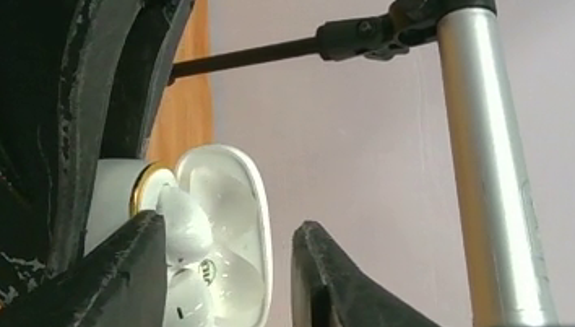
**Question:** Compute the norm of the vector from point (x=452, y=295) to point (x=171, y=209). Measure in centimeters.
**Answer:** 55 centimeters

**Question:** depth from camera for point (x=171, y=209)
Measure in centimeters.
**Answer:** The depth is 16 centimeters.

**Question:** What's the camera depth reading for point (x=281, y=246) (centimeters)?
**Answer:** The depth is 74 centimeters.

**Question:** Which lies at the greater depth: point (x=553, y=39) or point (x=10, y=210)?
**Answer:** Point (x=553, y=39) is the more distant one.

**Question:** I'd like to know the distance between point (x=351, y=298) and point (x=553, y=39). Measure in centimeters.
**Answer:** ~59 centimeters

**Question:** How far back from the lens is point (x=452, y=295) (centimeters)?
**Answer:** 66 centimeters from the camera.

